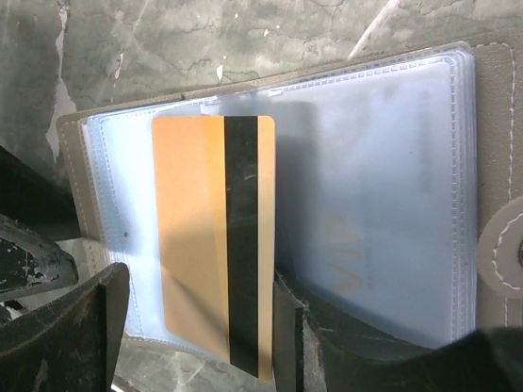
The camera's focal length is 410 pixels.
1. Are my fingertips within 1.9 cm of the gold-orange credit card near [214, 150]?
No
